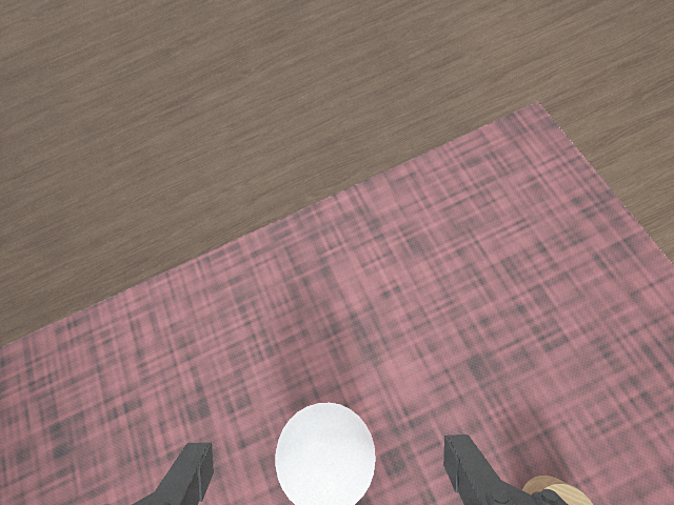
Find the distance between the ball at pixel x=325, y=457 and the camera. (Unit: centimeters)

19.7 centimeters.

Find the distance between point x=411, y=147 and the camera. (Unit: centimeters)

111.5 centimeters.

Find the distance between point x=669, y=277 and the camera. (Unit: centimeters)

26.2 centimeters.

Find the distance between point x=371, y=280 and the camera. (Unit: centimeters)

28.3 centimeters.

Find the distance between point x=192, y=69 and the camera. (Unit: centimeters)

130.5 centimeters.

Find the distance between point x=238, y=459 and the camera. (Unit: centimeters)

25.3 centimeters.

